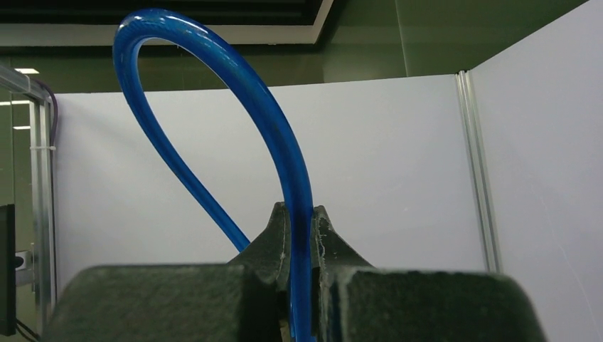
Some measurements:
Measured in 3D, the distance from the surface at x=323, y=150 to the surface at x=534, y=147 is forty-seven centimetres.
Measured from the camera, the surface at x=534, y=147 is sixty-seven centimetres away.
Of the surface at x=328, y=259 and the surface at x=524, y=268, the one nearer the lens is the surface at x=328, y=259.
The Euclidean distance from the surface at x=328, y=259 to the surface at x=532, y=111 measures seventy-eight centimetres.
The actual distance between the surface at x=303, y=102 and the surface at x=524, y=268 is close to sixty-six centimetres.
